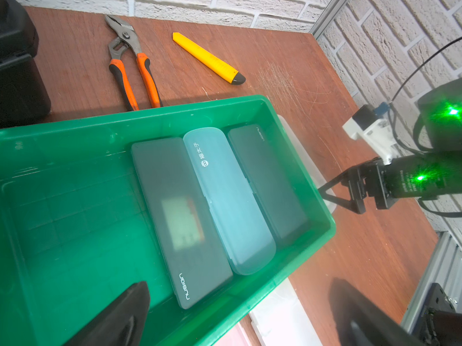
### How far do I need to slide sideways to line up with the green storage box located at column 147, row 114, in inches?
4.4 in to the left.

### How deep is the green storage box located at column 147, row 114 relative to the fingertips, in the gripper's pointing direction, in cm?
17.9 cm along the approach axis.

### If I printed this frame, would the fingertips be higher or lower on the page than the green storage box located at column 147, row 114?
The fingertips are lower in the frame.

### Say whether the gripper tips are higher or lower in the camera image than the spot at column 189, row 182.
In the camera image, the gripper tips appear lower than the spot at column 189, row 182.

